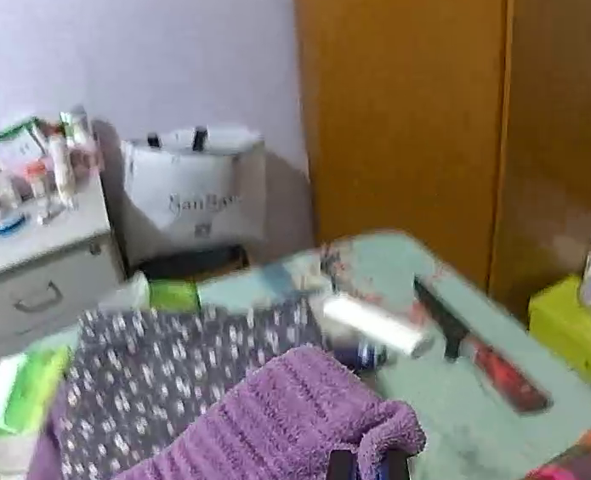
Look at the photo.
- camera to the point at (373, 77) distance pls
In metres, please.
- 1.00 m
- what is distance between the point at (72, 91) and the point at (586, 272)
In metres, please.
- 1.34 m
- How far does the camera sit from the point at (12, 79) in metres?
- 1.17 m
- If you measured straight from the point at (298, 154) to the point at (373, 77) with a ruler, what would you get in metres?
- 0.65 m
- Need depth of the point at (218, 267) from the camera. In metres, please.
- 1.36 m
- Tell me how far into the scene the point at (586, 272) sits, measured from the camera. In metres, please.
- 1.04 m
- How far does the camera sit from the point at (298, 154) in metres?
- 1.64 m
- Tell me which of the point at (280, 185) and the point at (72, 91) sits nearer to the lens.
- the point at (72, 91)
